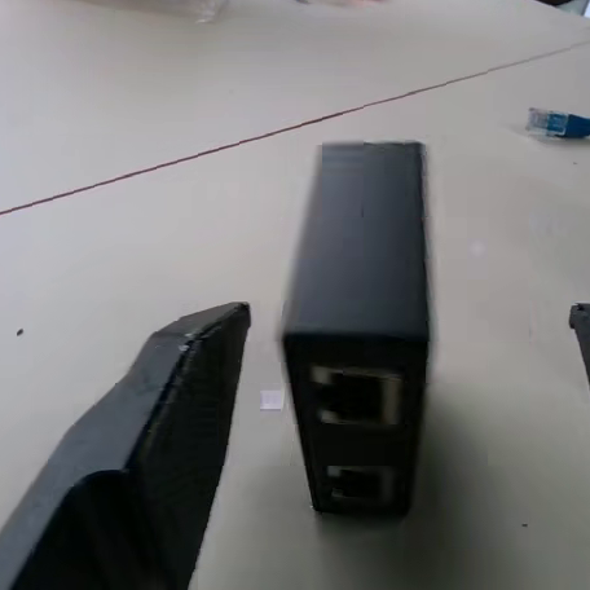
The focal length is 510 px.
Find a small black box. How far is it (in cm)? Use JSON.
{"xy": [361, 255], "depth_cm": 8.5}
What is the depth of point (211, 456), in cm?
7.9
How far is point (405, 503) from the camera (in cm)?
10.4
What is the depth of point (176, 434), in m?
0.07
